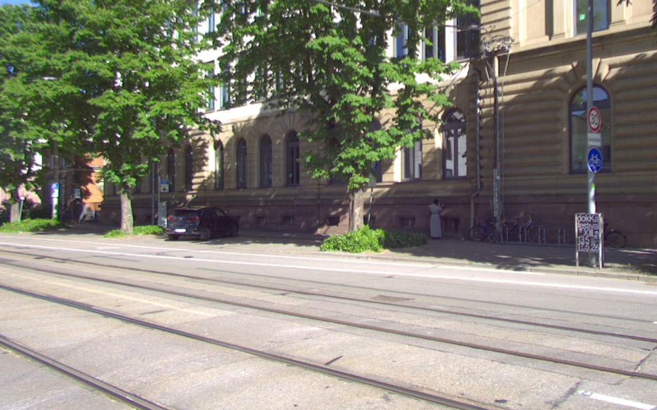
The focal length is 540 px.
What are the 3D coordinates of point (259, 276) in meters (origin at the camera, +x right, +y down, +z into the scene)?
(-1.49, 1.54, 12.12)

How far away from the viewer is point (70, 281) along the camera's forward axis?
12.0 metres

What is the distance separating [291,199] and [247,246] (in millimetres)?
6349

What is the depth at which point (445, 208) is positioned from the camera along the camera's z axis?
21.9 meters

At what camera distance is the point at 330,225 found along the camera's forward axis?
2681 cm

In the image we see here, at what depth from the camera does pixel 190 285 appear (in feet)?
36.5

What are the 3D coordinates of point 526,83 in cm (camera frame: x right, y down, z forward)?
(733, -438, 1917)

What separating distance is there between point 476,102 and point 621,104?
17.8ft

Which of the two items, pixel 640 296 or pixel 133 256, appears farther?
pixel 133 256

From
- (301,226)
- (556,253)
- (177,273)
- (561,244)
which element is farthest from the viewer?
(301,226)

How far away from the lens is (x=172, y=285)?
11.0 meters

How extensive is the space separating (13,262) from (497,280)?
14.0m

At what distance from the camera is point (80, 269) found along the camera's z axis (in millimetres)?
14483

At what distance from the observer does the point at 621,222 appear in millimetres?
16620

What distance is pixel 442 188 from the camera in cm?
2204

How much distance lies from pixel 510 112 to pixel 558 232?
4679mm

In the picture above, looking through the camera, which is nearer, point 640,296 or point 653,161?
point 640,296

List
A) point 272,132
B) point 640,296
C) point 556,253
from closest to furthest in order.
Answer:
point 640,296 → point 556,253 → point 272,132

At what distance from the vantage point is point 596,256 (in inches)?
481

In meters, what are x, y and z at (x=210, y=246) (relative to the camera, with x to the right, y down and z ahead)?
(-4.88, 1.67, 23.17)

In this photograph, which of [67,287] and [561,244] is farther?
[561,244]

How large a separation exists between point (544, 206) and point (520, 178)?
4.43 ft

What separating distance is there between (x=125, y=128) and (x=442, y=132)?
50.6 ft
